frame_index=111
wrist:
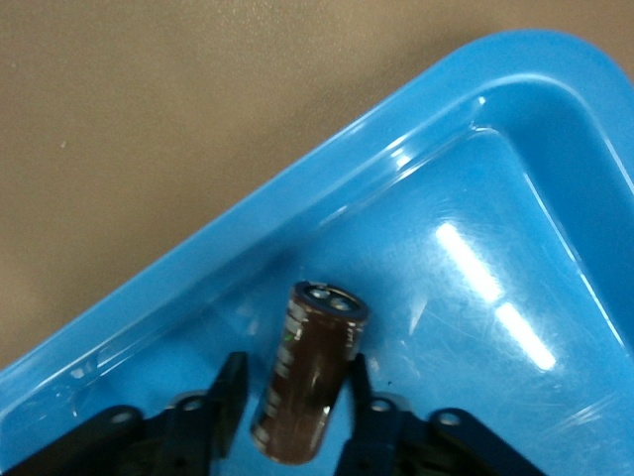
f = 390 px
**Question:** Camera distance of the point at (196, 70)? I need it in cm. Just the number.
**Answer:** 14.1

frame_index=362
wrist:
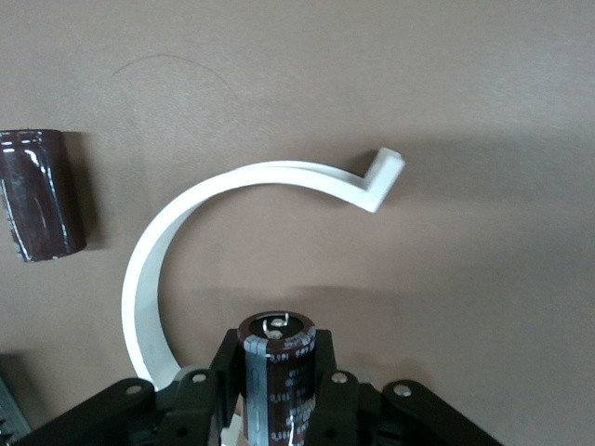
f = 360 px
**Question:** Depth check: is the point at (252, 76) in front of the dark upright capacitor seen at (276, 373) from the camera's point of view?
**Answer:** No.

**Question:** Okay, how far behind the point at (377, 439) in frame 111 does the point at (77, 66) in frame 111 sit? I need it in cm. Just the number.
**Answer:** 4.7

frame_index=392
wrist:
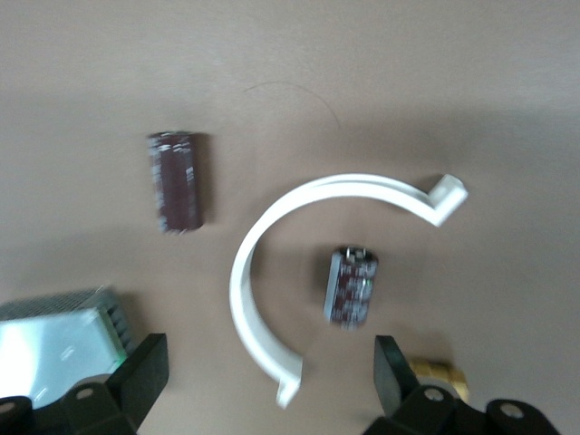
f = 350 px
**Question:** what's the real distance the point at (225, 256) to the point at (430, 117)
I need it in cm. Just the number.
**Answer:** 16.4

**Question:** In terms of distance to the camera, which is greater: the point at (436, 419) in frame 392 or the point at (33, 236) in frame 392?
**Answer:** point at (33, 236) in frame 392

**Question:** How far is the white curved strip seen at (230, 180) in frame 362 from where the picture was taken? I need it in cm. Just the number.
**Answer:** 15.7

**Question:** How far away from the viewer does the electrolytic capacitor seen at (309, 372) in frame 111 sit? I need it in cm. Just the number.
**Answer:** 12.7

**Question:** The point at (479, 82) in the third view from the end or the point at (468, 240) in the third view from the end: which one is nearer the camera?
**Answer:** point at (479, 82) in the third view from the end

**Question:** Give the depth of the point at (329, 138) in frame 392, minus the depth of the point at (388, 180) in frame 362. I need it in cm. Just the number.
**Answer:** 6.7

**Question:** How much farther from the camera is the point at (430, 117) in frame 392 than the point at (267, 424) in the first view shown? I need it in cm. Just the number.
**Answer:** 7.3

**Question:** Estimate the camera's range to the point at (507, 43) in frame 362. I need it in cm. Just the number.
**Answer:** 15.9

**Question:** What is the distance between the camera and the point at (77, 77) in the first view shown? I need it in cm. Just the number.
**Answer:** 14.3

